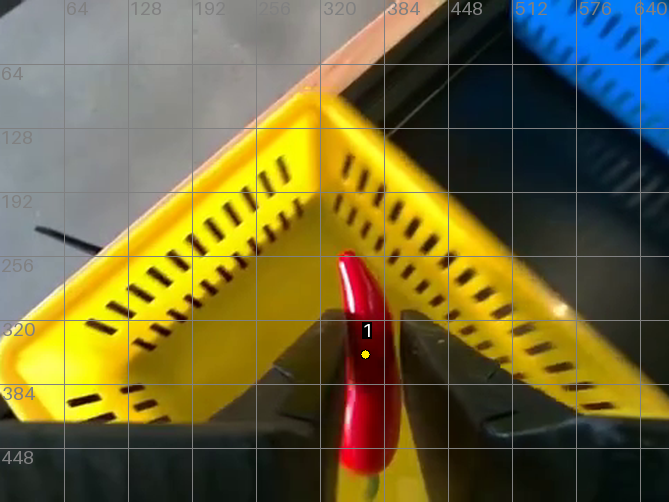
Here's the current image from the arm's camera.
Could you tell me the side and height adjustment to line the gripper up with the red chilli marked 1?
left: 0.3 cm, down: 0.1 cm

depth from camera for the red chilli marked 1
10.2 cm

